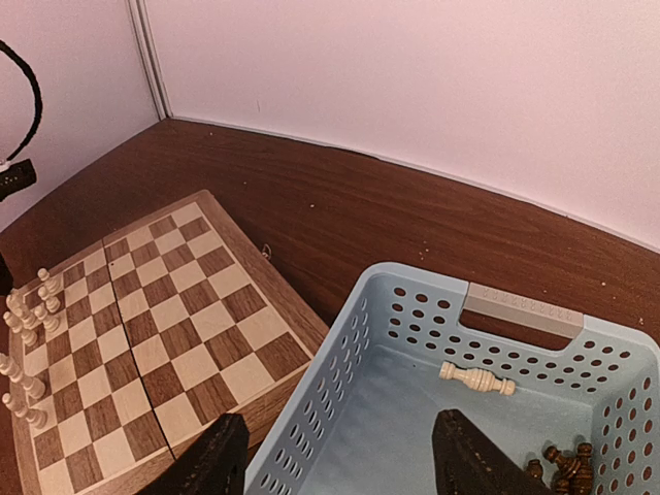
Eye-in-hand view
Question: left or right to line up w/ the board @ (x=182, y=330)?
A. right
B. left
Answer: B

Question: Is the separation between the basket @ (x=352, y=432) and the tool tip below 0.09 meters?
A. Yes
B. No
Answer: B

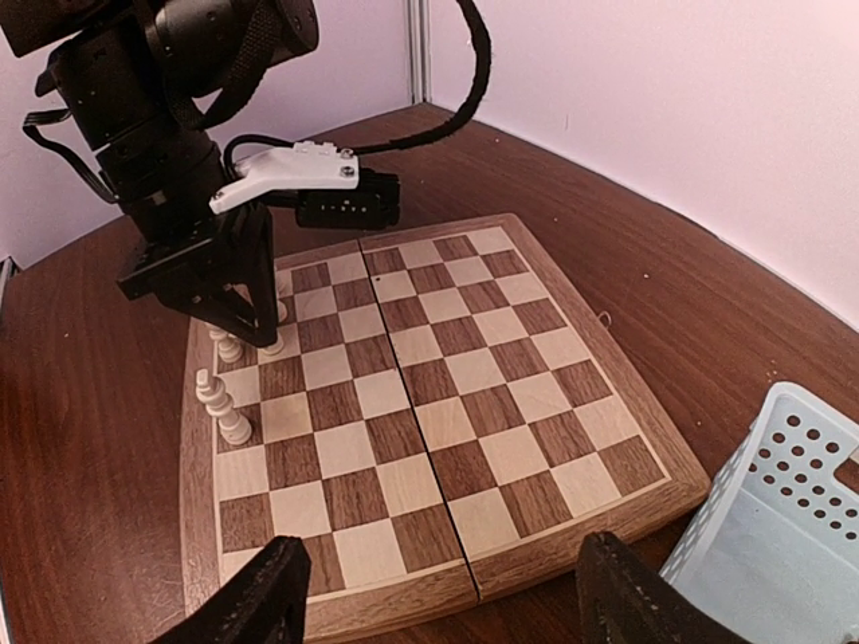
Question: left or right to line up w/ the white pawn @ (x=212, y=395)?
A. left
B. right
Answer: A

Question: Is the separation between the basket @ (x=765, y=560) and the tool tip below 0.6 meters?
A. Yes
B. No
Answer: A

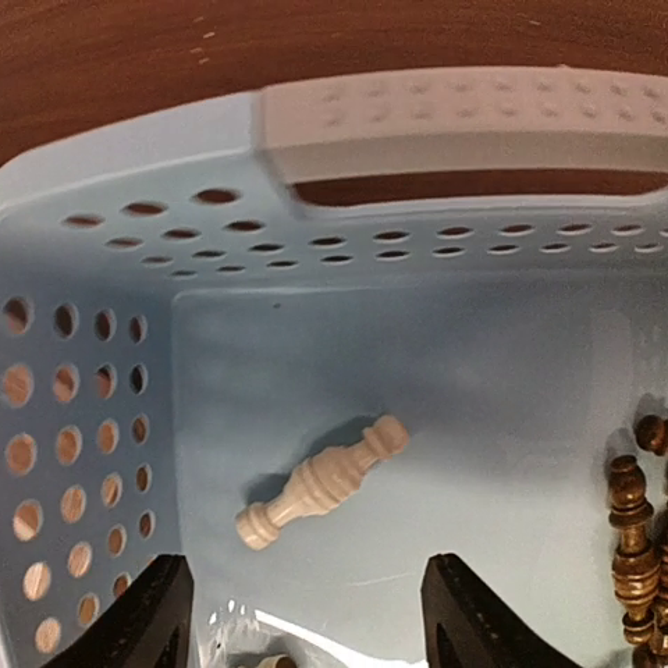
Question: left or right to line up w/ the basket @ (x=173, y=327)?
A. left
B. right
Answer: A

